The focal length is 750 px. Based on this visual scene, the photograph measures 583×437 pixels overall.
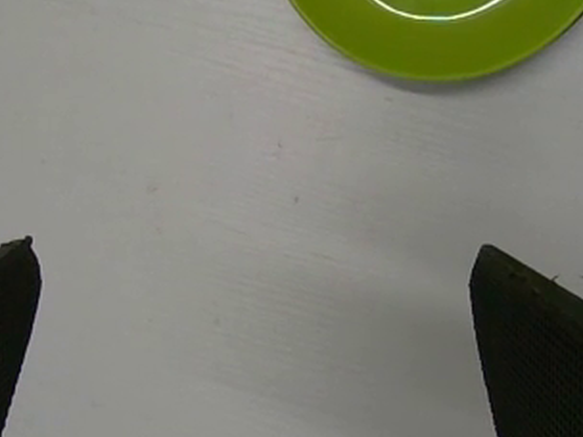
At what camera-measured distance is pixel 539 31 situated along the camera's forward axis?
317 mm

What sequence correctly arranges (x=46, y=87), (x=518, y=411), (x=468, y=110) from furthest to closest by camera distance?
1. (x=46, y=87)
2. (x=468, y=110)
3. (x=518, y=411)

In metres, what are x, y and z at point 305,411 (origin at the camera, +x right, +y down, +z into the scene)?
(0.007, 0.101, 0.403)

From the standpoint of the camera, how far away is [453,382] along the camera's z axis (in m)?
0.381

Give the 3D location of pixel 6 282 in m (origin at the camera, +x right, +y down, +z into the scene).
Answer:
(-0.050, 0.011, 0.132)

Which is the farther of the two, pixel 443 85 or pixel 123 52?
pixel 123 52

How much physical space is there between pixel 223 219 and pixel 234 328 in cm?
5.9

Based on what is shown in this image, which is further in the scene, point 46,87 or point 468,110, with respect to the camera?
point 46,87

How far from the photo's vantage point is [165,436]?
16.79 inches

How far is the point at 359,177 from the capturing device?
1.213ft

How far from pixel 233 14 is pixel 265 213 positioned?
3.99 inches

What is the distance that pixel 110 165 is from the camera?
40.0 cm

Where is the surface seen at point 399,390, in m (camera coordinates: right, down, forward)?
(0.055, 0.087, 0.388)

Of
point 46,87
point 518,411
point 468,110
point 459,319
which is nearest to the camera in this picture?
point 518,411

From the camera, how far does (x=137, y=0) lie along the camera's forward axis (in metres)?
0.377

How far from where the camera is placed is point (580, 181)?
1.136ft

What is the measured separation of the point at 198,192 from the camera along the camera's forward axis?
0.391m

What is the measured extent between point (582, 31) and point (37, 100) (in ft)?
0.909

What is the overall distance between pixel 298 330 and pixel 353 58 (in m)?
0.147

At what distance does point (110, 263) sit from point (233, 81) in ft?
0.402

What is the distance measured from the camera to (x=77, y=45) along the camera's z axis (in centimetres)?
38.9

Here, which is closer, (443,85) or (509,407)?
(509,407)

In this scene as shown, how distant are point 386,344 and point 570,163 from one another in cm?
12.6
